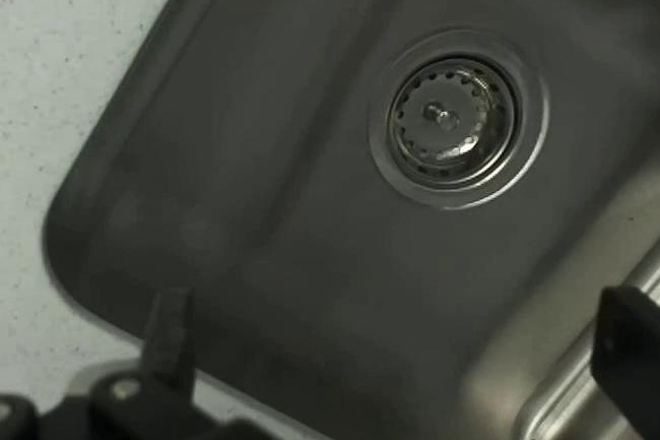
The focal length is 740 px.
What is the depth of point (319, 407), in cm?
45.9
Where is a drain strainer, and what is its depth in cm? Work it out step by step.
Position in the image: (458, 127)
Edge pixels: (385, 178), (525, 62)
Apparent span = √((525 - 385)² + (178 - 62)²) = 182 px
Real span ≈ 11.1 cm
Distance from the camera = focal length · real span / apparent span = 740 · 11.1 / 182 = 45.1 cm
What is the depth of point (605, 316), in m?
0.156
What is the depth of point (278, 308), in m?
0.493
